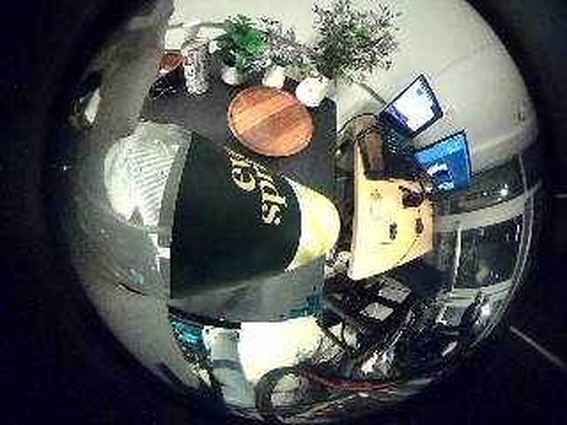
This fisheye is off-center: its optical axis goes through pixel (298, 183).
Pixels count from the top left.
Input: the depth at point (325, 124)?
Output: Close to 51.2 cm.
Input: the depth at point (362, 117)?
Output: Close to 69.0 cm.
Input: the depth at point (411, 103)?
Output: Close to 37.6 cm.
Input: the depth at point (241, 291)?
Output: Close to 25.5 cm.
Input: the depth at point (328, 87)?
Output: Close to 37.9 cm.
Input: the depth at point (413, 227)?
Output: Close to 70.8 cm.
